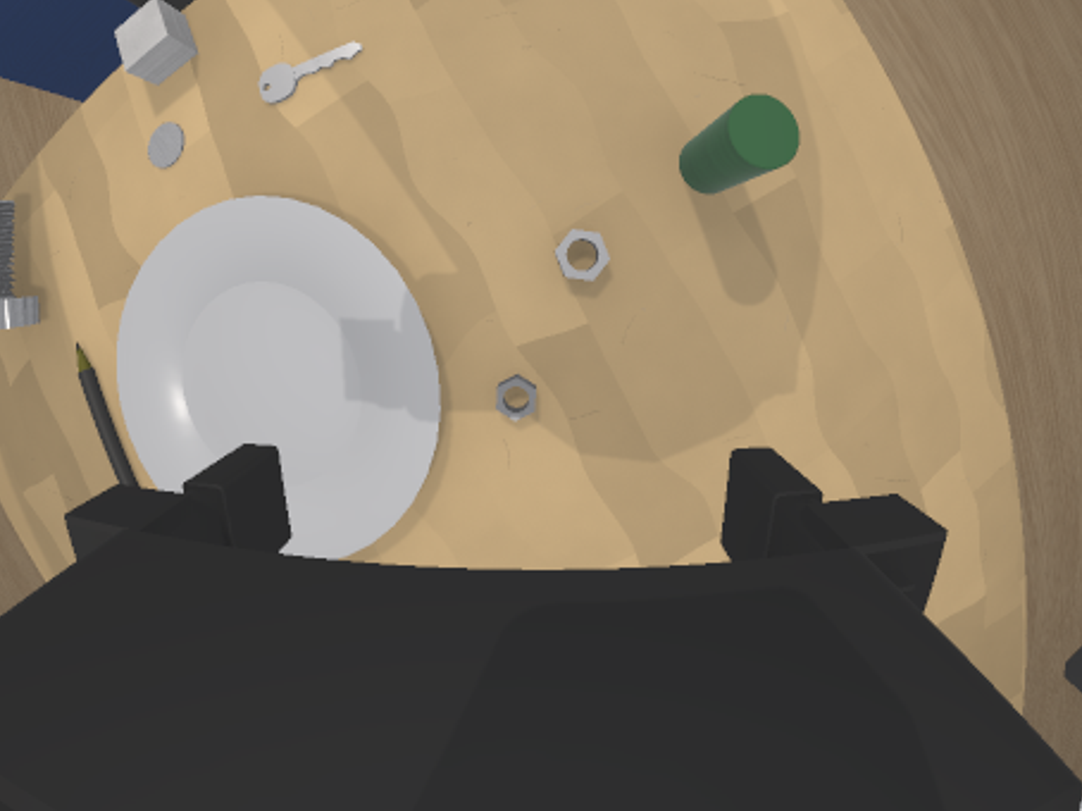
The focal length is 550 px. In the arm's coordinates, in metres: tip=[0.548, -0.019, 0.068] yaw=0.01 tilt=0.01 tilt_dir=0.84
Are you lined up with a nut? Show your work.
Nut: at (508, 409)
Going straight down, the gripper lands at: (517, 390)
Offset right in the image ≈ -0.003 m
Offset up in the image ≈ -0.007 m
Image right, in the arm's axes = (cos(yaw), sin(yaw)) = (cos(0.01), sin(0.01)) = (1.000, 0.010)
Image up, in the arm's axes = (-sin(yaw), cos(yaw)) = (-0.010, 1.000)
Move = offset right × image right + offset up × image up = -0.003 × (1.000, 0.010) + (-0.007) × (-0.010, 1.000) = (-0.003, -0.007) m
New position = tip + move = (0.548, -0.019) + (-0.003, -0.007) = (0.545, -0.026) m
Distance to move = √((-0.003)² + (-0.007)²) = 0.008 m
Lined up (within 0.02 m)? 0.008 < 0.02, so yes
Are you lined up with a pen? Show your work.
Pen: at (103, 421)
Going straight down, the gripper lands at: (517, 390)
Offset right in the image ≈ -0.221 m
Offset up in the image ≈ -0.019 m
Image right, in the arm's axes = (cos(yaw), sin(yaw)) = (cos(0.01), sin(0.01)) = (1.000, 0.010)
Image up, in the arm's axes = (-sin(yaw), cos(yaw)) = (-0.010, 1.000)
Move = offset right × image right + offset up × image up = -0.221 × (1.000, 0.010) + (-0.019) × (-0.010, 1.000) = (-0.221, -0.021) m
New position = tip + move = (0.548, -0.019) + (-0.221, -0.021) = (0.327, -0.040) m
Distance to move = √((-0.221)² + (-0.021)²) = 0.222 m
Lined up (within 0.02 m)? 0.222 ≥ 0.02, so no
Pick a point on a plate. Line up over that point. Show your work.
Plate: at (282, 366)
Going straight down, the gripper lands at: (517, 390)
Offset right in the image ≈ -0.105 m
Offset up in the image ≈ 0.011 m
Image right, in the arm's axes = (cos(yaw), sin(yaw)) = (cos(0.01), sin(0.01)) = (1.000, 0.010)
Image up, in the arm's axes = (-sin(yaw), cos(yaw)) = (-0.010, 1.000)
Move = offset right × image right + offset up × image up = -0.105 × (1.000, 0.010) + 0.011 × (-0.010, 1.000) = (-0.105, 0.010) m
New position = tip + move = (0.548, -0.019) + (-0.105, 0.010) = (0.443, -0.009) m
Distance to move = √((-0.105)² + 0.010²) = 0.105 m
Lined up already (within 0.02 m)? 0.105 ≥ 0.02, so no
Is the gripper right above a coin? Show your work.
Coin: at (165, 144)
Going straight down, the gripper lands at: (517, 390)
Offset right in the image ≈ -0.173 m
Offset up in the image ≈ 0.120 m
Image right, in the arm's axes = (cos(yaw), sin(yaw)) = (cos(0.01), sin(0.01)) = (1.000, 0.010)
Image up, in the arm's axes = (-sin(yaw), cos(yaw)) = (-0.010, 1.000)
Move = offset right × image right + offset up × image up = -0.173 × (1.000, 0.010) + 0.120 × (-0.010, 1.000) = (-0.174, 0.118) m
New position = tip + move = (0.548, -0.019) + (-0.174, 0.118) = (0.374, 0.099) m
Distance to move = √((-0.174)² + 0.118²) = 0.210 m
Lined up (within 0.02 m)? 0.210 ≥ 0.02, so no
